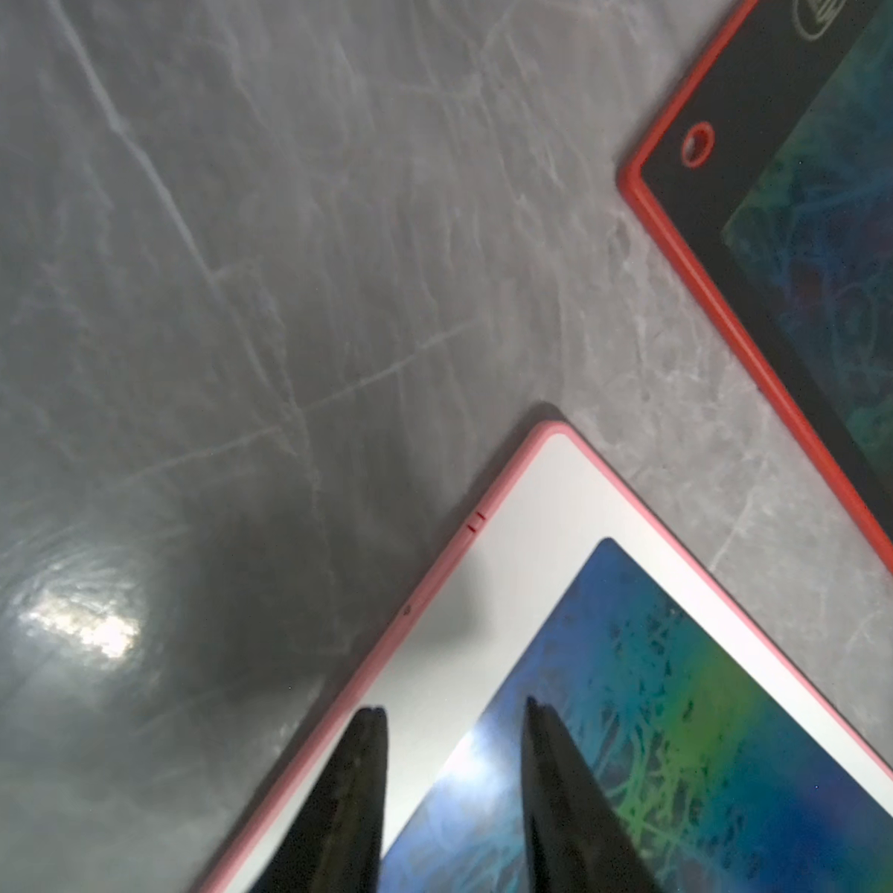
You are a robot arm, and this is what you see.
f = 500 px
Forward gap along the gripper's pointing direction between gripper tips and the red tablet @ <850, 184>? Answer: about 9.4 cm
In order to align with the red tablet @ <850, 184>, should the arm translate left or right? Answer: right
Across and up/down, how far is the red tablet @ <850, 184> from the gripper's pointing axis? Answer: 10.7 cm to the right, 8.6 cm up
